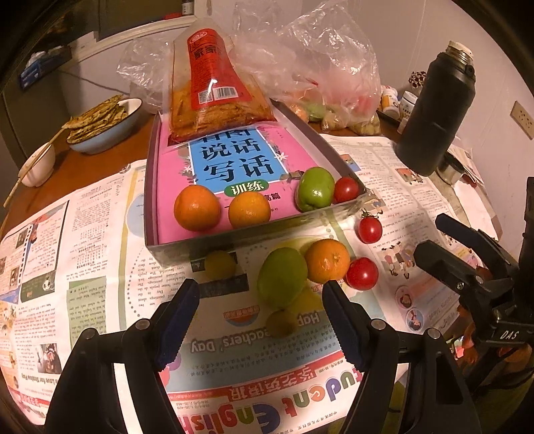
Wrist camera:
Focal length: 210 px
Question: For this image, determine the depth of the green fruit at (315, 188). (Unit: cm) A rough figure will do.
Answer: 19 cm.

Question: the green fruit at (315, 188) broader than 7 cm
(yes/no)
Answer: No.

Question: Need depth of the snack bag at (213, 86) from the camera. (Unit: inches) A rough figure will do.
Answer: 10 in.

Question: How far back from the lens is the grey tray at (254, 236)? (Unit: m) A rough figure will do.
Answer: 0.18 m.

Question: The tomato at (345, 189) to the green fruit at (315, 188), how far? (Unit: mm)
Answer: 40 mm.

